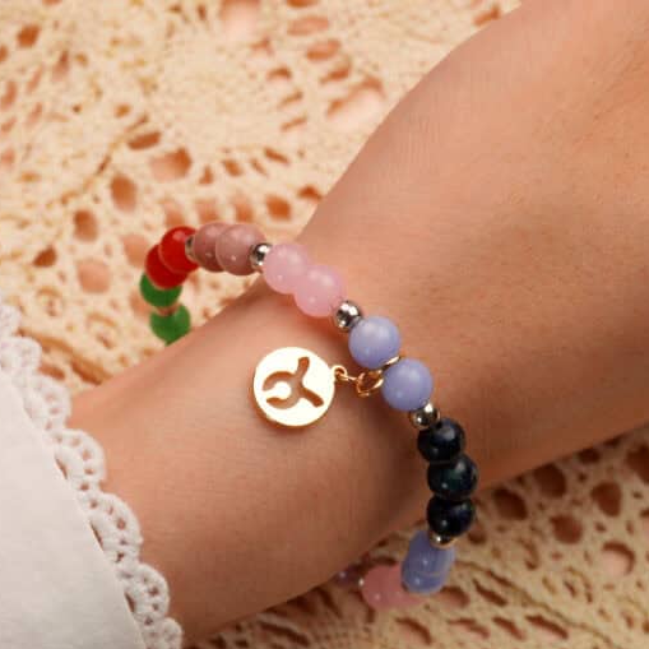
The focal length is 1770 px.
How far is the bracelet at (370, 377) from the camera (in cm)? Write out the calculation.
Opposite edges: (168, 229), (447, 579)
Physical span ≈ 8.0 cm
Apparent span = sqrt((447 - 168)^2 + (579 - 229)^2) = 448 px
Depth = focal length * physical span / apparent span = 1770 * 8.0 / 448 = 31.6 cm
